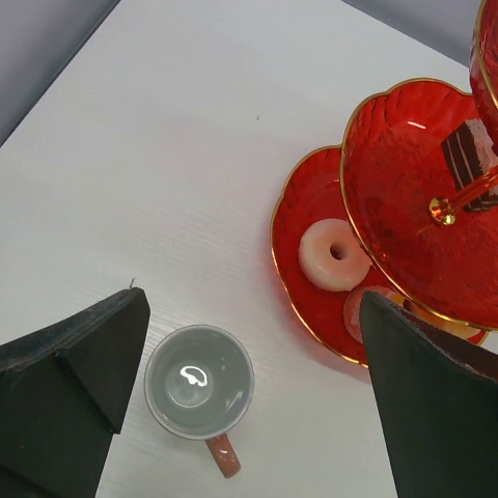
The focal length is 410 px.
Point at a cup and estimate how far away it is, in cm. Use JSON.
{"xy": [200, 376], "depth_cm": 28.7}
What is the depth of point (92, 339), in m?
0.102
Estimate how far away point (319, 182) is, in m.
0.399
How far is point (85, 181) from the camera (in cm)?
37.2
